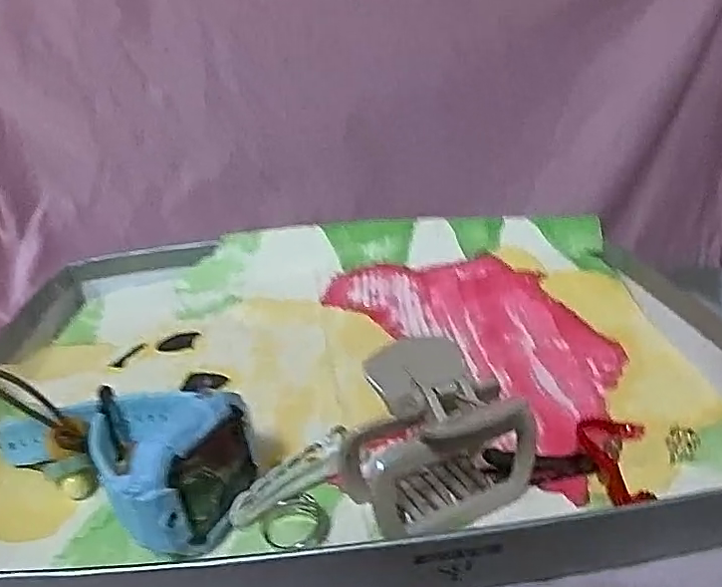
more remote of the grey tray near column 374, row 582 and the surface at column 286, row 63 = The surface at column 286, row 63
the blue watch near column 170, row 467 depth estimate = 166 millimeters
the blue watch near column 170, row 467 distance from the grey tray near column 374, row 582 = 67 millimeters
